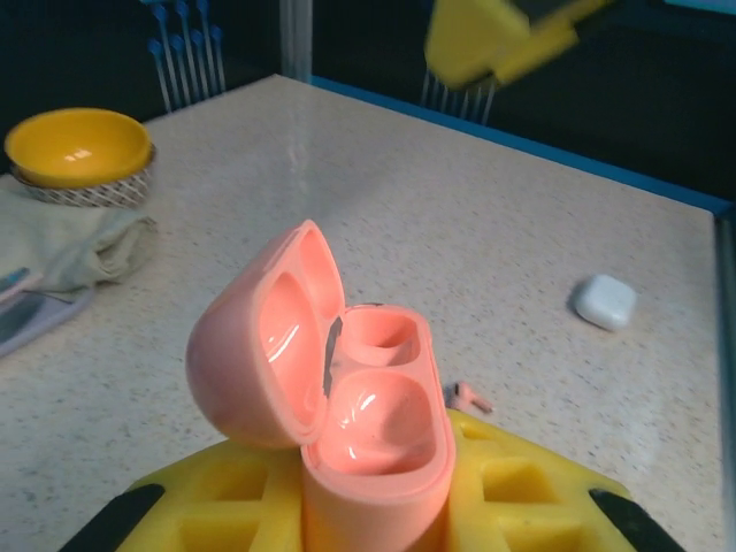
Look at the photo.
the spot at pixel (702,160) distance from lens:
59.8 cm
the spot at pixel (301,58) to the open pink charging case located at (374,431) depth separation:
73.6 cm
the spot at pixel (589,59) camera distance:
60.4 cm
Euclidean the open pink charging case located at (374,431)–the spot at pixel (347,297):
32.2 cm
more distant: the spot at pixel (347,297) or the spot at pixel (698,269):
the spot at pixel (698,269)
lens-to-spot at pixel (28,260) distance:
36.6 cm
distance the spot at pixel (698,269) to the spot at pixel (589,59):
32.3 cm
